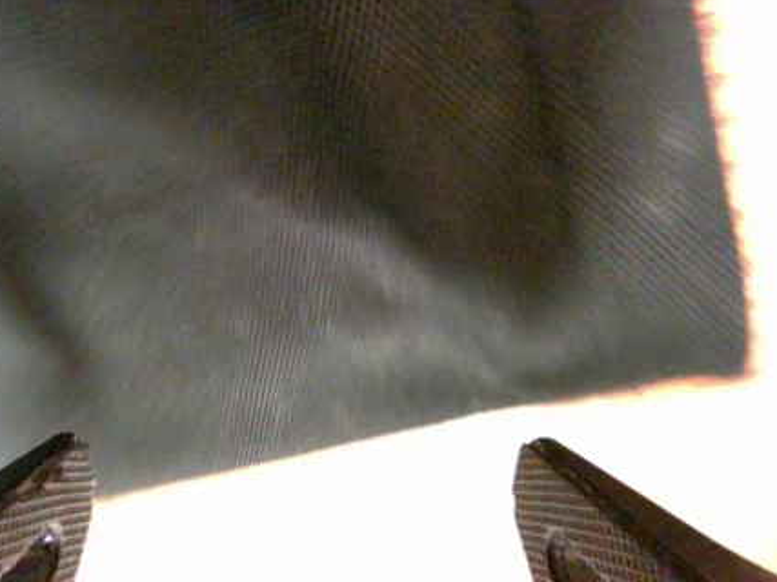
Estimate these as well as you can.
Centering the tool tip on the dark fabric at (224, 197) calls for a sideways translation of 1.2 centimeters to the left.
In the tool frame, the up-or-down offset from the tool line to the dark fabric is 4.1 centimeters up.
